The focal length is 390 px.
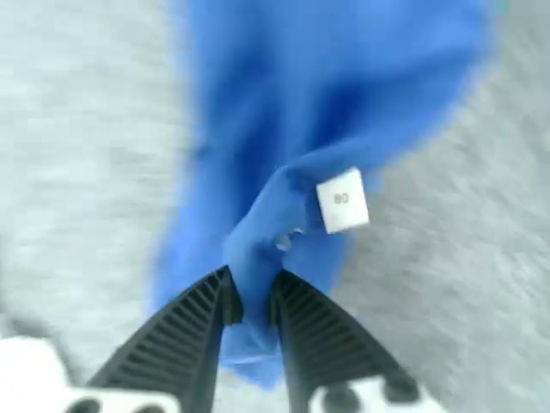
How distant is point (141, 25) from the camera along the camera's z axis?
21.7cm

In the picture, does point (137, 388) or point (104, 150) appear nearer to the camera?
point (137, 388)

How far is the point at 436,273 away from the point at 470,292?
0.020 metres

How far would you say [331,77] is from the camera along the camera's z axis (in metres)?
0.191

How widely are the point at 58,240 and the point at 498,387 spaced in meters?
0.269

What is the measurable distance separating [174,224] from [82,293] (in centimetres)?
7.6

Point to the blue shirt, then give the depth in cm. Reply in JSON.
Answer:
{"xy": [284, 103], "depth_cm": 19.8}

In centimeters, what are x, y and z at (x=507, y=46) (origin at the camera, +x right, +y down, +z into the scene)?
(11.6, -8.0, 19.2)

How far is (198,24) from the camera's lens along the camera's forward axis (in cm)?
21.2

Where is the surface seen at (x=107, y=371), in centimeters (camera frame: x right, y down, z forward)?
(-3.5, 3.5, 8.3)

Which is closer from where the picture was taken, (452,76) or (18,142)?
(452,76)

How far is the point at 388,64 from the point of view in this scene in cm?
18.6

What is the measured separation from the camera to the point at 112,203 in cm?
23.4

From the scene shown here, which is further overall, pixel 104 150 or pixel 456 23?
pixel 104 150

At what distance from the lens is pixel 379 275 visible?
21.6cm

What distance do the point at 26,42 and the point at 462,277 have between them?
0.282 m

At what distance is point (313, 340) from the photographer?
95 mm

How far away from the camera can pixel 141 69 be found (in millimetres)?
220
